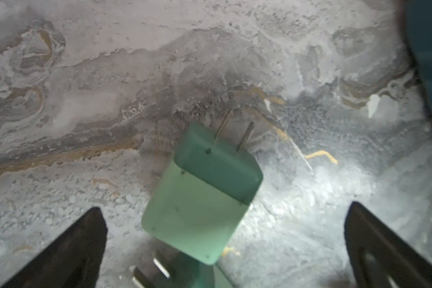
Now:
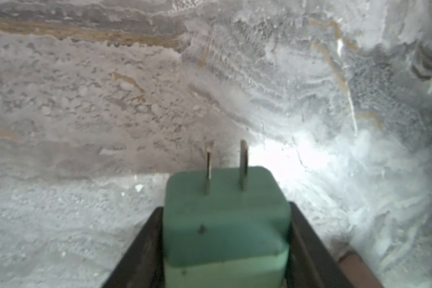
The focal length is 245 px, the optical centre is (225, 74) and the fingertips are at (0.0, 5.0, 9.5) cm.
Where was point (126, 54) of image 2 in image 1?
[97, 162]
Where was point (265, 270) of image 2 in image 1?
out of view
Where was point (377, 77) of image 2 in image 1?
[312, 118]
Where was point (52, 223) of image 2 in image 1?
out of view
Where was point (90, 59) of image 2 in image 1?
[73, 173]
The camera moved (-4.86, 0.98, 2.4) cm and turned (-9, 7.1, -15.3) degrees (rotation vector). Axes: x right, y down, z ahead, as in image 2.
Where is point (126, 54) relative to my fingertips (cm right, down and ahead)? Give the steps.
In image 1: (97, 162)
Lens distortion: small
With the camera's turn undone = (97, 162) rotated by (9, -7.1, 15.3) degrees = (46, 84)
Shift in x = 46 - 126 = -80 px
Pixels from centre = 46 - 225 = -179 px
Depth = (focal length * move right - pixels from centre * move ahead) / shift = (245 * (-4.86) - (-179) * 2.4) / (-80) = (-1190.7 - (-429.6)) / (-80) = -761.1 / (-80) = 9.5 cm
Right of the camera = (x - centre x) * depth / focal length = (126 - 225) * 9.5 / 245 = -3.8 cm
Down from the camera = (y - centre y) * depth / focal length = (54 - 74) * 9.5 / 245 = -0.8 cm
Offset = (right, down, depth) - fingertips = (-3.8, -0.8, 9.5) - (0.0, 5.0, 9.5) = (-3.8, -5.8, 0.0) cm
Would closing now pinch that exact spot? no
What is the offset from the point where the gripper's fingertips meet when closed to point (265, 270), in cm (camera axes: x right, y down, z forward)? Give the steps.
In image 1: out of view, so can't triangulate
Depth by eye: about 7.6 cm
Right of the camera: about 1.3 cm
Down from the camera: about 5.7 cm
Offset = (right, down, depth) - fingertips = (1.3, 5.7, 7.6) - (0.0, 5.0, 9.5) = (1.3, 0.7, -1.9) cm
Would closing now pinch that exact spot? yes
